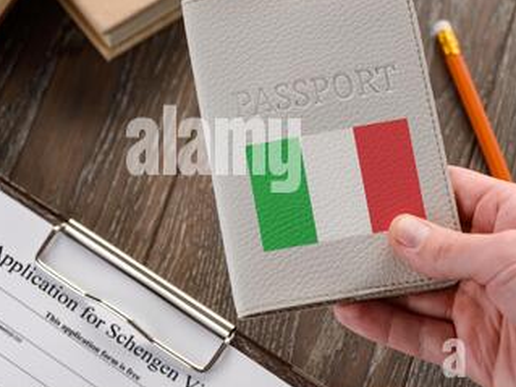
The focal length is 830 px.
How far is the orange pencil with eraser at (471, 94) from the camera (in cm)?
57.9
